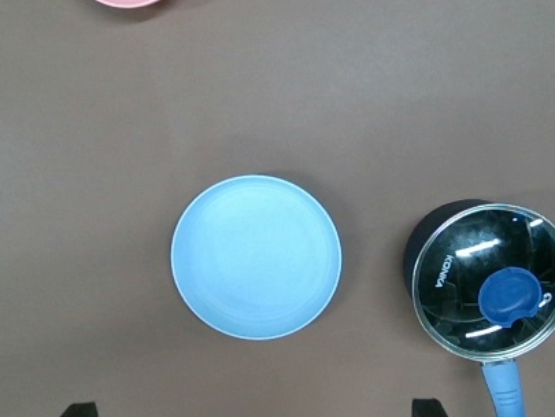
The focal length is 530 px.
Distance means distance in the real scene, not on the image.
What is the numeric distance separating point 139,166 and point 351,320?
1.042ft

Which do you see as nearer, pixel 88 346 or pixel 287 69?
pixel 287 69

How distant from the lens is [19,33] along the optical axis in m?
0.615

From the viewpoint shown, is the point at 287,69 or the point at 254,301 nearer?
the point at 287,69

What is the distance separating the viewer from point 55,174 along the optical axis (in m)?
0.639

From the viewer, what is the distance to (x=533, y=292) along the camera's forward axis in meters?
0.503

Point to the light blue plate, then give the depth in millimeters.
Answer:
(256, 257), 642 millimeters

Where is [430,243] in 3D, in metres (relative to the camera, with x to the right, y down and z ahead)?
(0.159, 0.036, 0.544)

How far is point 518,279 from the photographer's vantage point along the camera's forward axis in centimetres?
50.4

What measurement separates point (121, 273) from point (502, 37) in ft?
1.728

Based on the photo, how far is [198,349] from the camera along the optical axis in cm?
66.6

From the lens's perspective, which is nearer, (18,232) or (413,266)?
(413,266)

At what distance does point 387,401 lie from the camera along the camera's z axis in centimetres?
66.7

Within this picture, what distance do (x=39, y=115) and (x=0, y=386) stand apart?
1.148 feet

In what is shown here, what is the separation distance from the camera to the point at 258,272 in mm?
644

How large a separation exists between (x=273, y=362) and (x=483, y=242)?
29.7 cm

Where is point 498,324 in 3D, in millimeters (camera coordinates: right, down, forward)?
(217, 114, 513)

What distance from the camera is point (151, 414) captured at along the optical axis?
682mm
